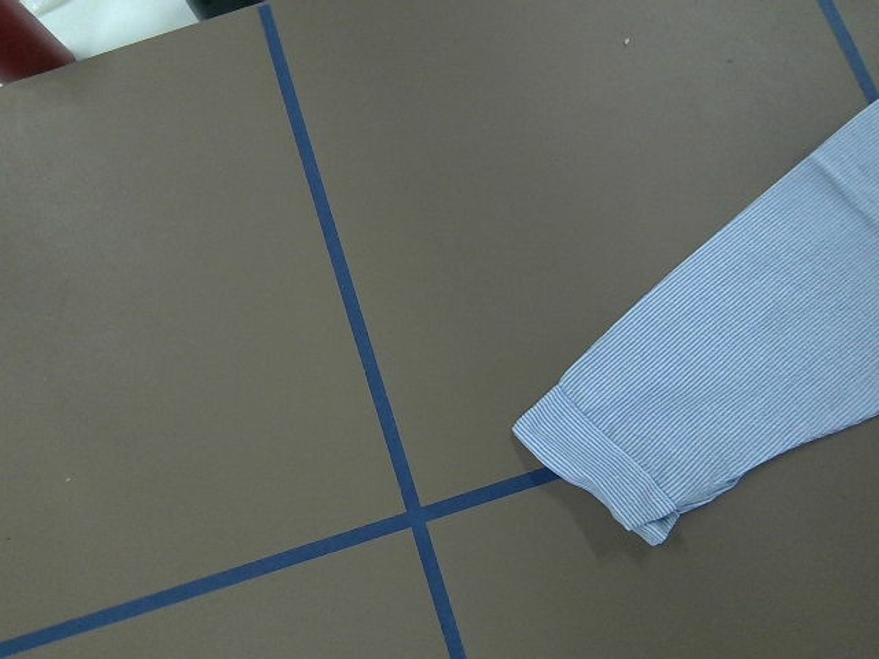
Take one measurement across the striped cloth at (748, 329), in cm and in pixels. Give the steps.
True size ≈ 14.6 cm
Endpoints: (688, 259), (835, 430)
Size in pixels = √((835 − 688)² + (430 − 259)²) = 225 px
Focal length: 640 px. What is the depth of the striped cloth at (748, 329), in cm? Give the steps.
Depth = focal length × true size ÷ size in pixels = 640 × 14.6 ÷ 225 = 41.5 cm
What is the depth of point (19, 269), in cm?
46.1
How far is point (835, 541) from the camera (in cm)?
40.8
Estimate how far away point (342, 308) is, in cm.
44.6
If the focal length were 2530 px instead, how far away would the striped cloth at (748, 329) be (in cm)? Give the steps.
Depth = focal length × true size ÷ size in pixels = 2530 × 14.6 ÷ 225 = 164.2 cm
